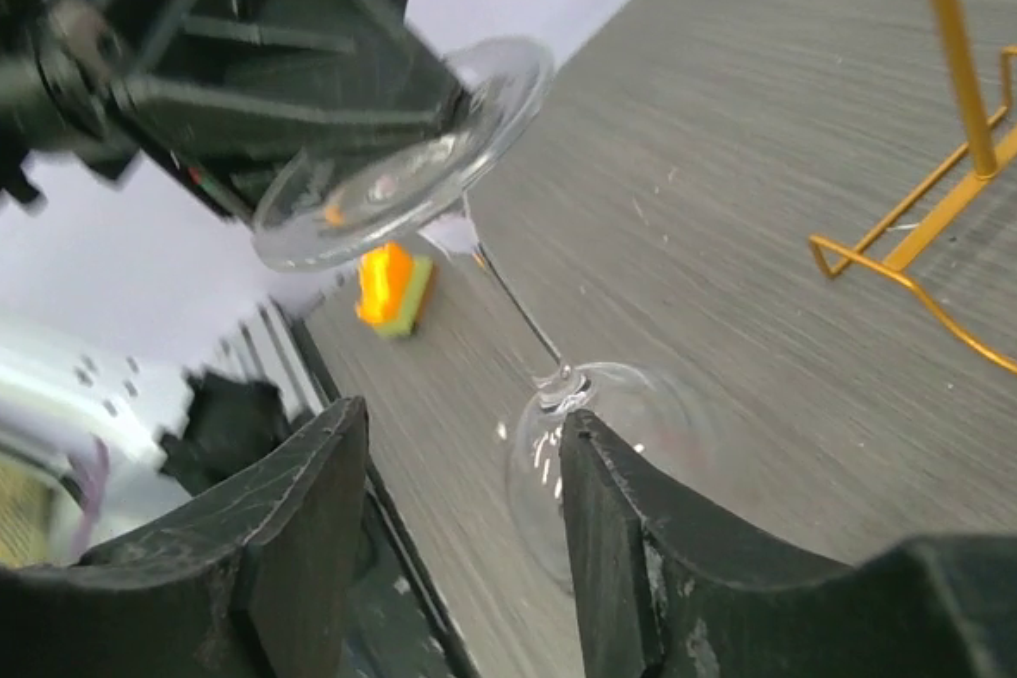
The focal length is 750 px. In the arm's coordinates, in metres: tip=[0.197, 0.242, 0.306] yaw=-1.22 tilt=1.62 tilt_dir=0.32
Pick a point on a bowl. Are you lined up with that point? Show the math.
Bowl: pixel (659, 423)
Spot straight below the gripper: below the image
Error right in the image: about -0.045 m
Error up in the image: about 0.194 m
Image right, in the arm's axes = (cos(yaw), sin(yaw)) = (cos(-1.22), sin(-1.22)) = (0.344, -0.939)
Image up, in the arm's axes = (-sin(yaw), cos(yaw)) = (0.939, 0.344)
Move = error right * image right + error up * image up = -0.045 * (0.344, -0.939) + 0.194 * (0.939, 0.344) = (0.167, 0.109) m
New position = tip + move = (0.197, 0.242) + (0.167, 0.109) = (0.364, 0.351) m
Distance to move = sqrt(0.167^2 + 0.109^2) = 0.199 m
Lined up (within 0.02 m)? 0.199 >= 0.02, so no
